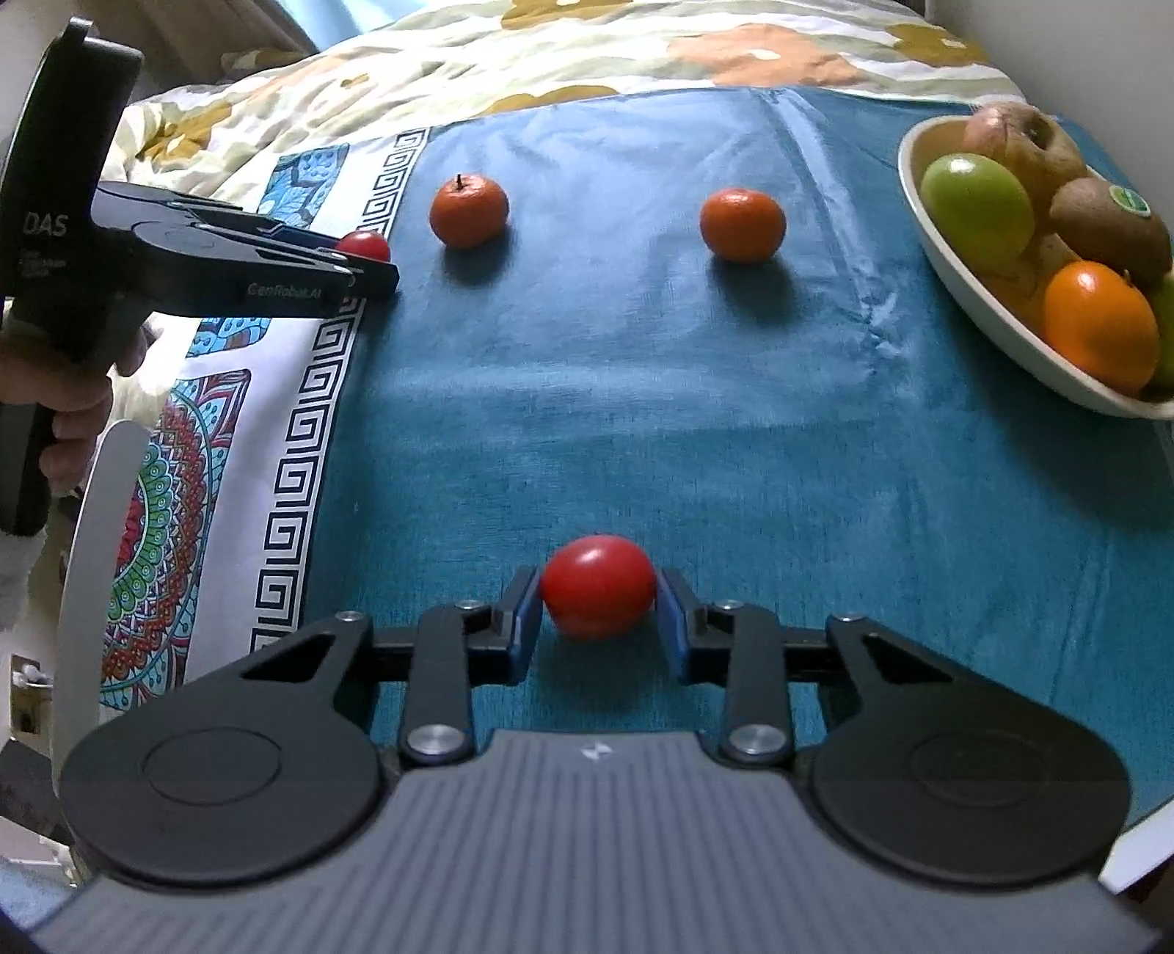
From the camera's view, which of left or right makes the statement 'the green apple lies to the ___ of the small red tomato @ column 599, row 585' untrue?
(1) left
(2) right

1

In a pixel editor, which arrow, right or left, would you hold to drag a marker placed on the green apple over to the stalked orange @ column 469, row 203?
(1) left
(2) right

1

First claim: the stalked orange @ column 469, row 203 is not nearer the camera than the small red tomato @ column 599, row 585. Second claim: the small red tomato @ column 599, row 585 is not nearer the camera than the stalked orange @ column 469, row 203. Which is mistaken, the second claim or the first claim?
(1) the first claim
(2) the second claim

2

